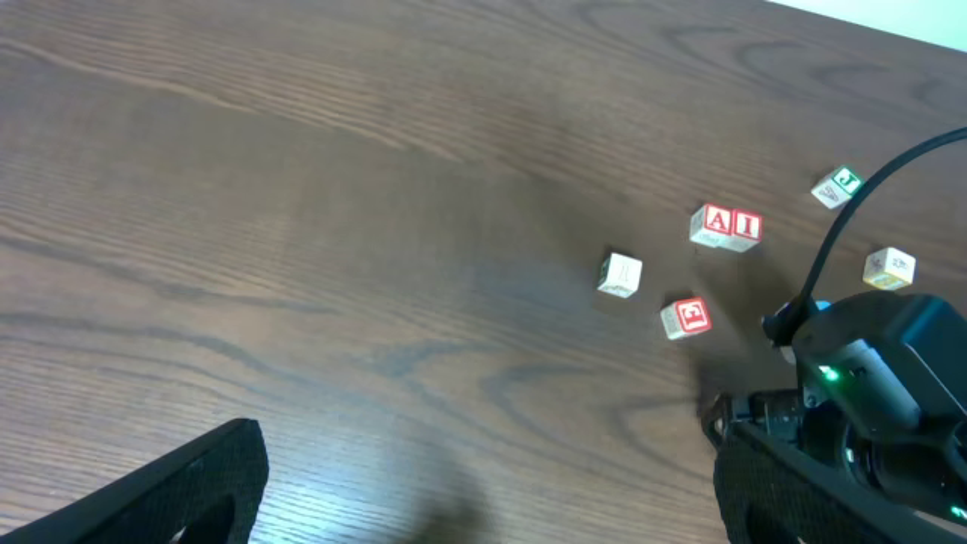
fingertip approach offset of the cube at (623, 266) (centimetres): 34
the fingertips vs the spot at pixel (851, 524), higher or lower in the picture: higher
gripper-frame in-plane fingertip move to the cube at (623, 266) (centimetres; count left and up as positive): -13, -12
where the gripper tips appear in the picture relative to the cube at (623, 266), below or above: below
